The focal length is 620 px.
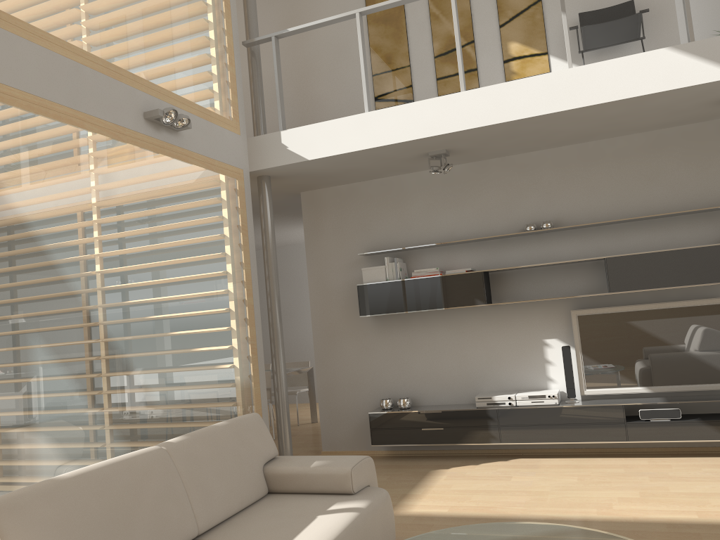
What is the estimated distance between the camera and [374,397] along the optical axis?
611cm

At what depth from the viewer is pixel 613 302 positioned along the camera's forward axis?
5.37 m

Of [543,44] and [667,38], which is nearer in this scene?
[667,38]

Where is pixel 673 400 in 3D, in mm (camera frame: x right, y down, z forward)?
(2499, 1041, 4975)

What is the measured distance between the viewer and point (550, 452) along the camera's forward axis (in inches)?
216

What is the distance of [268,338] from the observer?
35.6 ft

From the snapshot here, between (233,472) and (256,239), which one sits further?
(256,239)

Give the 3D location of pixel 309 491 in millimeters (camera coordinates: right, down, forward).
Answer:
(-272, 1184, 3328)

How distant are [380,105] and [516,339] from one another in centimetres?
264

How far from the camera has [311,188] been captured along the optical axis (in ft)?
20.9

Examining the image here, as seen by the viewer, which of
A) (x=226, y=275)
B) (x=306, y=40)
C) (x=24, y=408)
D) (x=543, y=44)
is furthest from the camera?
(x=306, y=40)

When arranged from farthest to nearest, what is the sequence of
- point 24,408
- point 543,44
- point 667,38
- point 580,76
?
point 543,44 > point 667,38 > point 580,76 > point 24,408

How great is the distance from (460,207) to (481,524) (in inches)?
140

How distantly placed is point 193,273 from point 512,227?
114 inches

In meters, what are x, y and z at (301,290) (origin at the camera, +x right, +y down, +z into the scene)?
(-1.01, 0.34, 10.67)

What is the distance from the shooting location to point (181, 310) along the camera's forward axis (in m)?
4.36

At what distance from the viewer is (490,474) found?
4.99 m

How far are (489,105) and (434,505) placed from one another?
2.95m

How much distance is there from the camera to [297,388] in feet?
34.9

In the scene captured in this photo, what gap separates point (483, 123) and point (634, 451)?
303 centimetres

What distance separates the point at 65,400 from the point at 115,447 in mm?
474

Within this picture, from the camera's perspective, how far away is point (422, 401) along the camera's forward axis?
594 cm

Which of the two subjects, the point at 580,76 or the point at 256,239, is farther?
the point at 256,239
